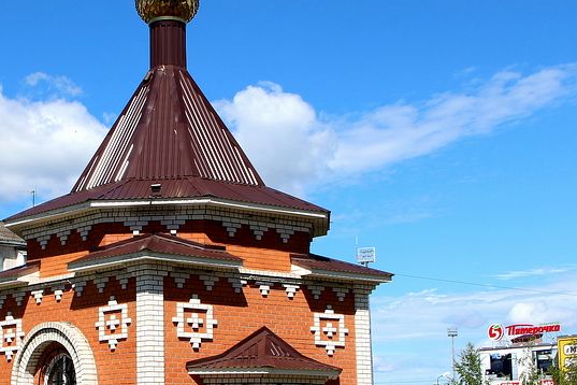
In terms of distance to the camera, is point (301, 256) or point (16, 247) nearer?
point (301, 256)

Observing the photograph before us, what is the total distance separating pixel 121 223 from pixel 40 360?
3069 mm

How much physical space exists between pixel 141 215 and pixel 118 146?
2.60m

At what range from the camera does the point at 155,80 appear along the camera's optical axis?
21.8m

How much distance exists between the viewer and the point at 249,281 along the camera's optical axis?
1903cm

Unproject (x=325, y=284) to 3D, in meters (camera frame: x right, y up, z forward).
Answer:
(0.68, -1.73, 20.24)

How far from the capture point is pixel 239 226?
1926 centimetres

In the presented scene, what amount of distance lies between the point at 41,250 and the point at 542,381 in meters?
41.9

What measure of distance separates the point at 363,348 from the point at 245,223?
3.50 m

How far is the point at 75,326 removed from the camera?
1857cm

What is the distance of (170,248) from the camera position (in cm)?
1773

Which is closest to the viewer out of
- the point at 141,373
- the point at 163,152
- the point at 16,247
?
the point at 141,373

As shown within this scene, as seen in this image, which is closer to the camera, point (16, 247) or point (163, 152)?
point (163, 152)

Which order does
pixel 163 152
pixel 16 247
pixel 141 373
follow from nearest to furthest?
pixel 141 373
pixel 163 152
pixel 16 247

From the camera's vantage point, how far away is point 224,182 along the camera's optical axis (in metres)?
20.0

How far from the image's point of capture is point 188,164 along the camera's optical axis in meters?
20.1

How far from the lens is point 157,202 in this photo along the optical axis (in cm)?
1870

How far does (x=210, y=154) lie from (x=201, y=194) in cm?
211

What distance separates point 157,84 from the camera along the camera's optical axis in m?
21.7

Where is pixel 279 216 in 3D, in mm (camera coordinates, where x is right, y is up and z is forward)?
(-164, -445, 19751)

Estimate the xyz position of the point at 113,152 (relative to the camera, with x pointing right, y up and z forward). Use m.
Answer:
(-3.45, 0.80, 21.00)

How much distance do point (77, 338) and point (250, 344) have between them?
119 inches
